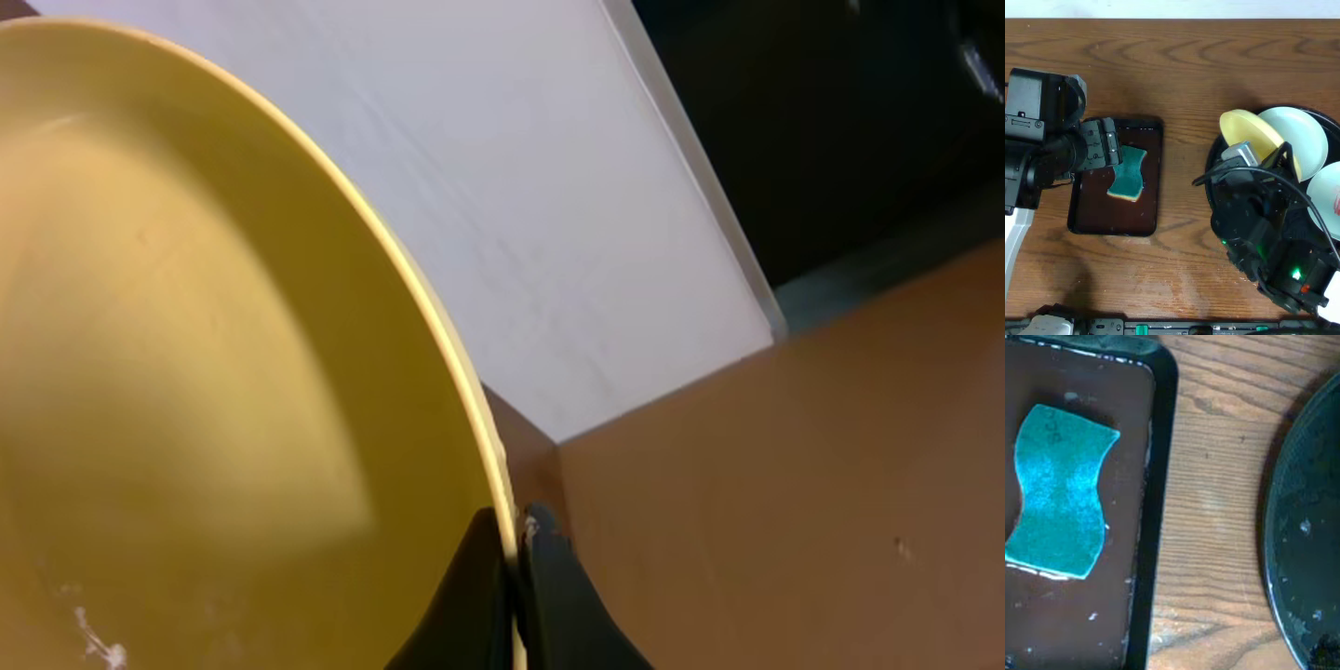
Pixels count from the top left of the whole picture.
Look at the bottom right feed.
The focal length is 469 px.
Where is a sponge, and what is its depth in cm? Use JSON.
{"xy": [1057, 492], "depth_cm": 34.5}
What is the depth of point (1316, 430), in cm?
42.2
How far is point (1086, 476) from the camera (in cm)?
35.3
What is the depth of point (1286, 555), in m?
0.411
